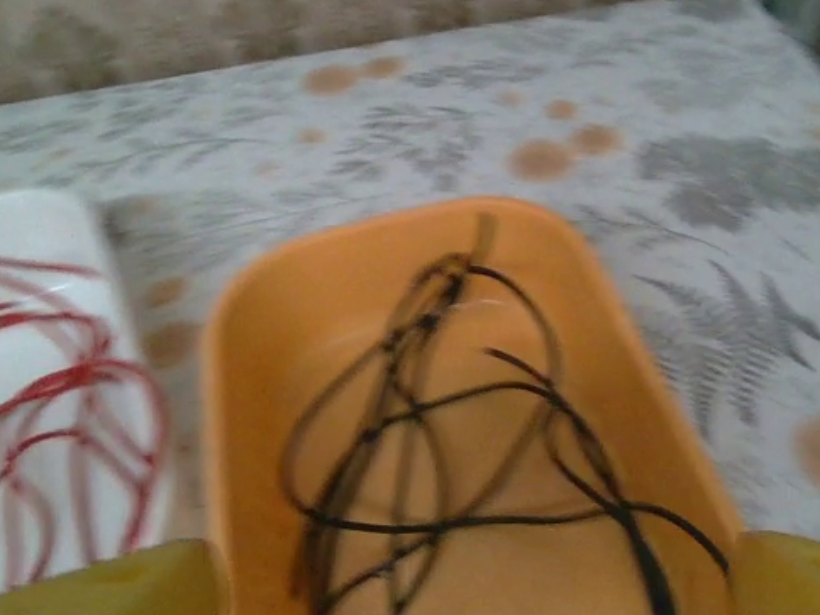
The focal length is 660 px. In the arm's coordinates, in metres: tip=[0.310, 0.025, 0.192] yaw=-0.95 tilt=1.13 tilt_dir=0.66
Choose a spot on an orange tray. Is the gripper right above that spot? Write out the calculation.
Orange tray: pixel (246, 354)
Spot straight below the gripper: below the image
Gap right in the image ≈ -0.108 m
Gap up in the image ≈ 0.141 m
Image right, in the arm's axes = (cos(yaw), sin(yaw)) = (cos(-0.95), sin(-0.95)) = (0.582, -0.813)
Image up, in the arm's axes = (-sin(yaw), cos(yaw)) = (0.813, 0.582)
Move = gap right × image right + gap up × image up = -0.108 × (0.582, -0.813) + 0.141 × (0.813, 0.582) = (0.052, 0.170) m
Goal = tip + move = (0.310, 0.025) + (0.052, 0.170) = (0.362, 0.195) m
Length of the move = √(0.052² + 0.170²) = 0.178 m
Lined up (within 0.02 m)? 0.178 ≥ 0.02, so no
